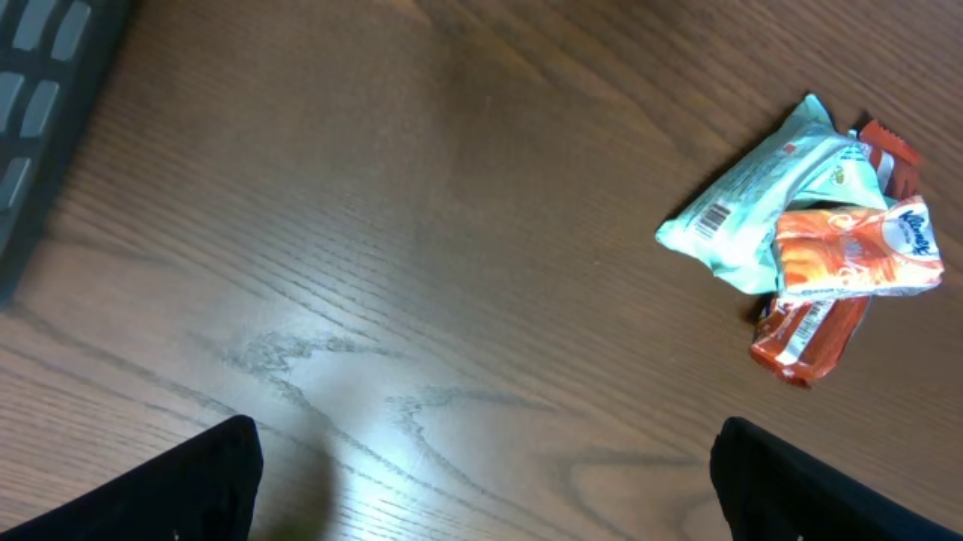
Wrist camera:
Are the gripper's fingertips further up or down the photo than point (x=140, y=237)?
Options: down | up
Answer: down
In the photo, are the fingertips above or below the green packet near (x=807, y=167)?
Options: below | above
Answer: below
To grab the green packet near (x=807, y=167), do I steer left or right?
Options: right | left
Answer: right
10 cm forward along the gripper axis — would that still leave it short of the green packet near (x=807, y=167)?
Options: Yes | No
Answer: Yes
